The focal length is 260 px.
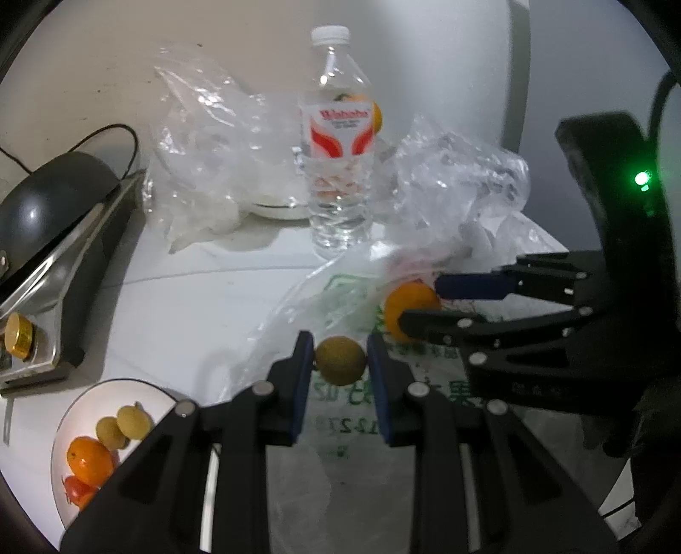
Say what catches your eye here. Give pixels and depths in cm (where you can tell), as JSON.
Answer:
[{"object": "cooker", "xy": [51, 205]}, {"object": "small brownish longan", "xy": [341, 360], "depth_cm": 11.4}, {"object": "water bottle", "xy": [339, 149]}, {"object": "white plate", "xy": [98, 401]}]

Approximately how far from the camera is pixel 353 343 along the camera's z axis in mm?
121

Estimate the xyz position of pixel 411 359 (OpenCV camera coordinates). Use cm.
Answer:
(5.5, 6.2, 18.2)

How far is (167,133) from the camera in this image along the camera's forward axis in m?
0.197

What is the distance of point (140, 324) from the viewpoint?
20.4 cm

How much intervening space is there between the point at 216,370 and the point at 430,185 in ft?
0.733

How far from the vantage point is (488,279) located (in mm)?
149

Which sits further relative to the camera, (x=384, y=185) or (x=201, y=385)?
(x=384, y=185)

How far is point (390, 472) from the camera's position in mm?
122

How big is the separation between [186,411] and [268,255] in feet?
0.757

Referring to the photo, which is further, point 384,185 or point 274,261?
point 274,261

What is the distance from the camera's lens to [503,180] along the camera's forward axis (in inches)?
7.12

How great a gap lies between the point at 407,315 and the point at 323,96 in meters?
0.170

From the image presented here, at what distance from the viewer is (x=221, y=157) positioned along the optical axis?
0.633ft

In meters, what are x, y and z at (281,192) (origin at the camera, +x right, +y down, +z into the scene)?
(-0.065, -0.095, 0.285)

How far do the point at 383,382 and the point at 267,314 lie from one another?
0.510 feet

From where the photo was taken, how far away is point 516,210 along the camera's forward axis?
0.212 metres
